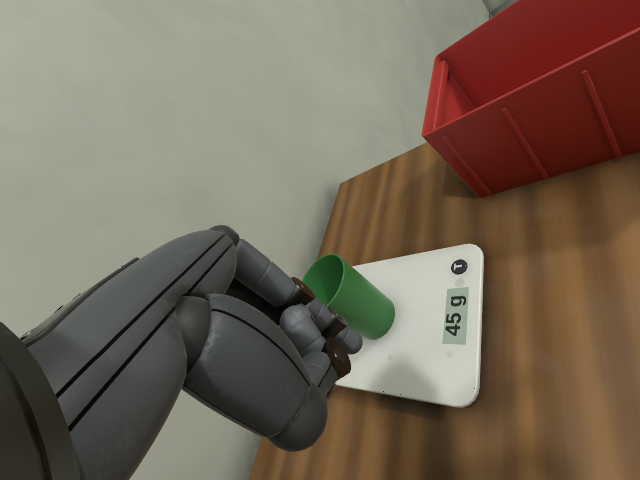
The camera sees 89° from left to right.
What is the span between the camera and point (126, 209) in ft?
1.442

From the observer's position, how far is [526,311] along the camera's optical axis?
30.0cm

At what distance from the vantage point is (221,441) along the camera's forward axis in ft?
1.504

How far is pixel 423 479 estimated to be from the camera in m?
0.291

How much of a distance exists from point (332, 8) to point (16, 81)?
0.747 metres

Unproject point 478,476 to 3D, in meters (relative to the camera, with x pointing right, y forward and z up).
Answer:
(0.129, 0.263, -0.192)

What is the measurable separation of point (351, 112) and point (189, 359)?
83.2cm

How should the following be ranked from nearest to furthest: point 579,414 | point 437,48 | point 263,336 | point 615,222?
point 263,336 → point 579,414 → point 615,222 → point 437,48

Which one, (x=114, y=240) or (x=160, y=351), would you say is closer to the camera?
(x=160, y=351)

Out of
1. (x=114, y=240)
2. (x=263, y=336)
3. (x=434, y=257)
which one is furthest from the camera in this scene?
(x=114, y=240)

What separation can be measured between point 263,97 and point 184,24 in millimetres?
172

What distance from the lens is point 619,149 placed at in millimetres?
300

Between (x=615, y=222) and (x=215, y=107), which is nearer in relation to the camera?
(x=615, y=222)

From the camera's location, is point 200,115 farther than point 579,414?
Yes

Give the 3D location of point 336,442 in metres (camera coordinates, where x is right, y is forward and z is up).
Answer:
(0.019, 0.377, -0.235)

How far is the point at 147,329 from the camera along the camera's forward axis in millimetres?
65

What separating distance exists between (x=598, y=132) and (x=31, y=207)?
59.2 cm

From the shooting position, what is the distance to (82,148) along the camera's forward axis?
0.420 meters

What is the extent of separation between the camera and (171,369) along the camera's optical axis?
6.5cm

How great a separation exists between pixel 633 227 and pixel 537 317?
0.107 metres

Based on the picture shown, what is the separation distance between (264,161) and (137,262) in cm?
54.8

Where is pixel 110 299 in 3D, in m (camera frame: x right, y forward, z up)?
(-0.044, 0.067, -0.012)

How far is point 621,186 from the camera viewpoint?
295mm
